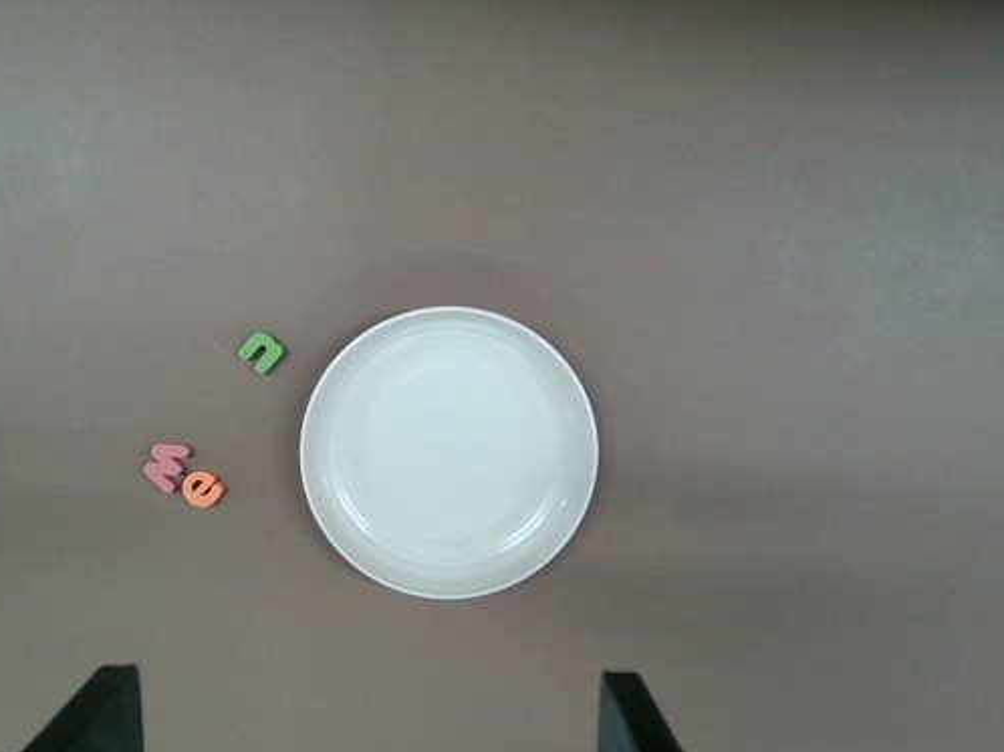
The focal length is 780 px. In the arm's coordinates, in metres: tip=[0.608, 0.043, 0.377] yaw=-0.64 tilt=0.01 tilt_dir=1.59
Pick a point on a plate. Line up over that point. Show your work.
Plate: at (448, 446)
Going straight down, the gripper lands at: (410, 432)
Error right in the image ≈ 0.025 m
Error up in the image ≈ -0.010 m
Image right, in the arm's axes = (cos(yaw), sin(yaw)) = (cos(-0.64), sin(-0.64)) = (0.802, -0.597)
Image up, in the arm's axes = (-sin(yaw), cos(yaw)) = (0.597, 0.802)
Move = error right × image right + error up × image up = 0.025 × (0.802, -0.597) + (-0.010) × (0.597, 0.802) = (0.014, -0.023) m
New position = tip + move = (0.608, 0.043) + (0.014, -0.023) = (0.622, 0.020) m
Length of the move = √(0.014² + (-0.023)²) = 0.027 m
Lined up before the move (within 0.02 m)? 0.027 ≥ 0.02, so no
